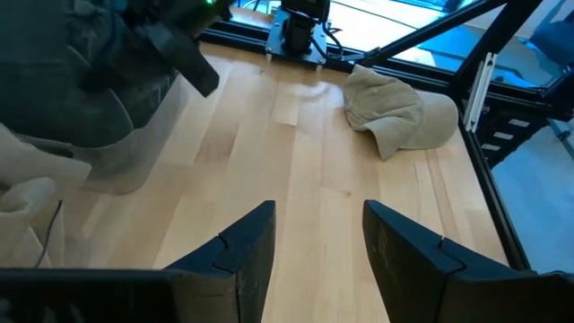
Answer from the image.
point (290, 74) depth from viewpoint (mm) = 583
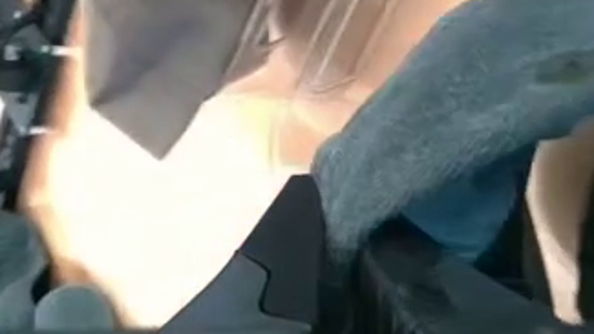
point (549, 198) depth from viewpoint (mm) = 294
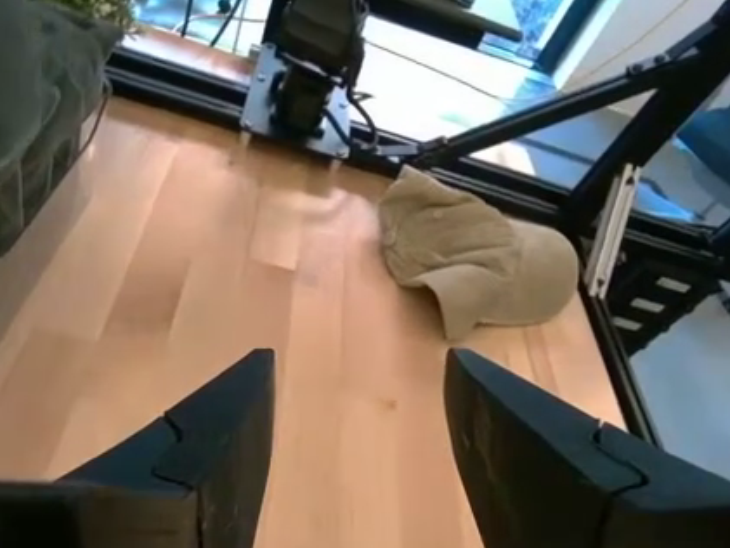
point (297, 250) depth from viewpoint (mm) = 531
